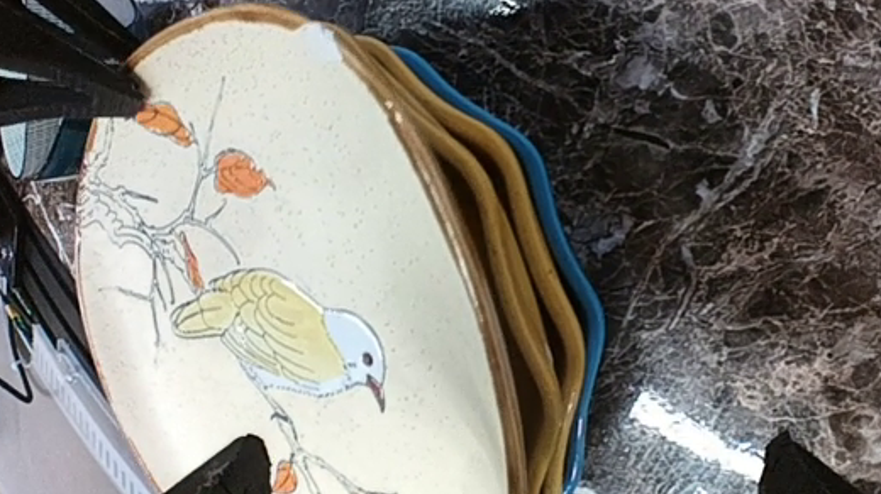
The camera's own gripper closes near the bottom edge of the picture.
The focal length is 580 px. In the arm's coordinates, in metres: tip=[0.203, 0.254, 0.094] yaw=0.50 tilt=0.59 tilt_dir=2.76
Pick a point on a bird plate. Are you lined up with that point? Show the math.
Bird plate: at (283, 288)
Spot straight below the gripper: (561, 431)
Offset right in the image ~ -0.081 m
Offset up in the image ~ 0.024 m
Image right, in the arm's axes = (cos(yaw), sin(yaw)) = (cos(0.50), sin(0.50)) = (0.878, 0.479)
Image up, in the arm's axes = (-sin(yaw), cos(yaw)) = (-0.479, 0.878)
Move = offset right * image right + offset up * image up = -0.081 * (0.878, 0.479) + 0.024 * (-0.479, 0.878) = (-0.083, -0.018) m
Goal = tip + move = (0.203, 0.254) + (-0.083, -0.018) = (0.120, 0.236) m
Distance to move = sqrt((-0.083)**2 + (-0.018)**2) = 0.085 m
Lined up (within 0.02 m)? 0.085 >= 0.02, so no
